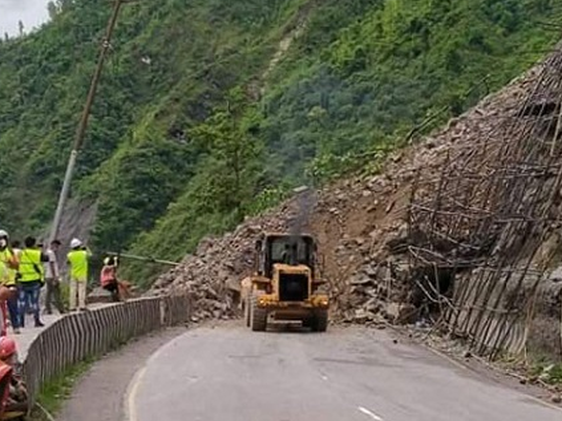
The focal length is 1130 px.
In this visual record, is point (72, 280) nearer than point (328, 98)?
Yes

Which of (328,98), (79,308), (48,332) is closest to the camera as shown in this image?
(48,332)

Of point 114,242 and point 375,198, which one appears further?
point 114,242

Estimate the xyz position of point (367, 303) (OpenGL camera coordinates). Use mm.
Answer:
(2899, -3121, -37868)

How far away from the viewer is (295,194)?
4871 centimetres

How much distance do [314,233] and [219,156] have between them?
19.2m

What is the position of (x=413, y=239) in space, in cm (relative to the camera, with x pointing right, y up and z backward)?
(427, -94, -3622)

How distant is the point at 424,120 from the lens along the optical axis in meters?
54.3

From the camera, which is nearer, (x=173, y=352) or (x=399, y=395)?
(x=399, y=395)

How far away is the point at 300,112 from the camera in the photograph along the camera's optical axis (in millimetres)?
79252

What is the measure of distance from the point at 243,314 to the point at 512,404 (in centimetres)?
2173

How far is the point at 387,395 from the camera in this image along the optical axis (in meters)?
17.6

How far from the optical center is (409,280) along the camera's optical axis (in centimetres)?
3564

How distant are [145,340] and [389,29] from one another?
2122 inches

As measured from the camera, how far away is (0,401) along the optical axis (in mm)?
9127

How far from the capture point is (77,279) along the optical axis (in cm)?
2706

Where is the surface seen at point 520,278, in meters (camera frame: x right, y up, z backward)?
(5.58, -1.58, -26.29)

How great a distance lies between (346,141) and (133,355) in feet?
137

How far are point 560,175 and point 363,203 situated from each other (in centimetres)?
1799

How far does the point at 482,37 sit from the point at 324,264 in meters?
34.9

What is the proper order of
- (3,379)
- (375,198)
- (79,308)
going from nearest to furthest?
(3,379), (79,308), (375,198)

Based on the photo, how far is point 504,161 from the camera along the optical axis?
30.6 metres

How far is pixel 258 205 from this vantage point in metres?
57.4
